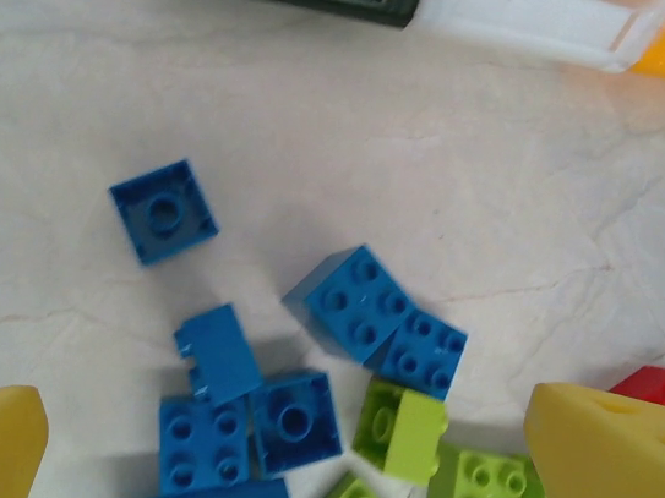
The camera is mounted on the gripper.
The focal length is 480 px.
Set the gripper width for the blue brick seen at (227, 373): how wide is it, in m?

0.020 m

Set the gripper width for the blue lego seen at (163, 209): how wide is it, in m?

0.031 m

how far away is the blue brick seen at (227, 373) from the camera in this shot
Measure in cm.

16.7 cm

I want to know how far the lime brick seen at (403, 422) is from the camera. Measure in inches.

7.1 in

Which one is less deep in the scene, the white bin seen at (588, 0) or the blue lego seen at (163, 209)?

The blue lego

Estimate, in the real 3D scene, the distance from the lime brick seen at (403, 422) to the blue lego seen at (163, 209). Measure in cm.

12.1 cm

